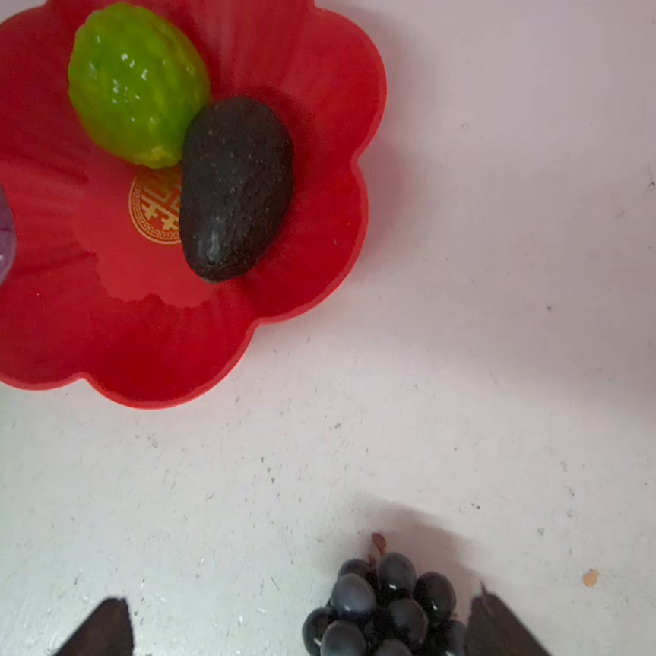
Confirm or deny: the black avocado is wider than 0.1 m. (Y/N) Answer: N
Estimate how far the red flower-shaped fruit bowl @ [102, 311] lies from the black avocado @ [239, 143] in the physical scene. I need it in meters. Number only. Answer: 0.122
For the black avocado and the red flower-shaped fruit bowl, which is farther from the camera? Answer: red flower-shaped fruit bowl
